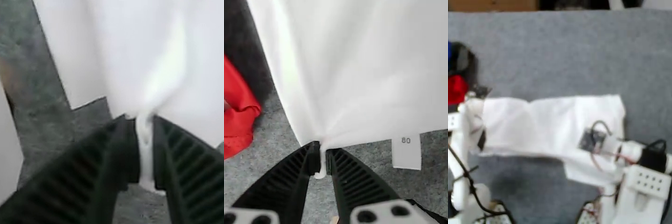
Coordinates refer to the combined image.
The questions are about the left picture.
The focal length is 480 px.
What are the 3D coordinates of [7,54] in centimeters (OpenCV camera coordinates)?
(-3.6, -2.0, 16.9)

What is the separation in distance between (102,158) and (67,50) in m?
0.063

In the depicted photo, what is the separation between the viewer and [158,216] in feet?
0.679

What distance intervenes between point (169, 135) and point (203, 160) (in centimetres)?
1.5

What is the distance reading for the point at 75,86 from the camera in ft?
0.576

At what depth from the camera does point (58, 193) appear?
104 millimetres

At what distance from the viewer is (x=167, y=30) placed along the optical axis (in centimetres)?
15.0

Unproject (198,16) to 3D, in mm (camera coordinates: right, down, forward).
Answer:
(28, -31, 150)

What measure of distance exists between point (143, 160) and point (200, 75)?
0.041m

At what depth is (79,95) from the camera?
17.7 centimetres

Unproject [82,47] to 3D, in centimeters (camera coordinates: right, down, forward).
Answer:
(-1.0, -2.2, 16.8)

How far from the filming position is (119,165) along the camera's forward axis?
122mm

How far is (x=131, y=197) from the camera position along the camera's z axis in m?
0.202

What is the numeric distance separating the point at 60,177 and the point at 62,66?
0.070m

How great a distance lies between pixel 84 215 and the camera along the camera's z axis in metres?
0.099

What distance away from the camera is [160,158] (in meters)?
0.121

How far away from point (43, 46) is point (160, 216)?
0.293ft
